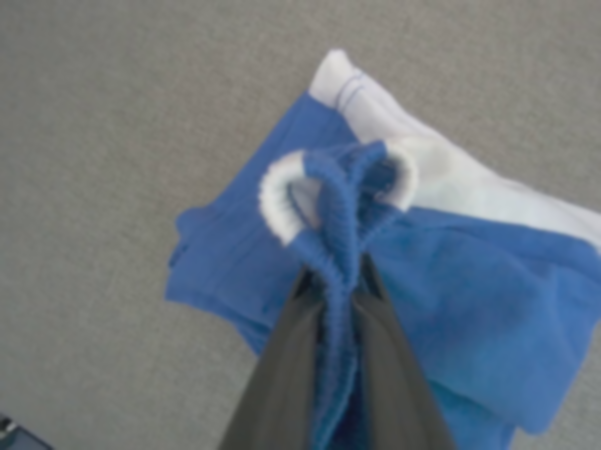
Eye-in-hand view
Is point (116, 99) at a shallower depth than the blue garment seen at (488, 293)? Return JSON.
{"result": false}
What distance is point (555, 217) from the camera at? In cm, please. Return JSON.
{"result_cm": 12.4}
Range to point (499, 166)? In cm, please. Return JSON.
{"result_cm": 14.5}
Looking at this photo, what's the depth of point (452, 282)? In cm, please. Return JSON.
{"result_cm": 11.8}
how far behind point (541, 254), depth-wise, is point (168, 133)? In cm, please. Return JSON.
{"result_cm": 4.0}
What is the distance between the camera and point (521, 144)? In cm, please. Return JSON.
{"result_cm": 14.4}
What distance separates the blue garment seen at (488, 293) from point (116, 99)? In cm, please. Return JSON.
{"result_cm": 20.0}
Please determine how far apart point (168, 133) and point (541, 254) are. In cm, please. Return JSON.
{"result_cm": 18.6}
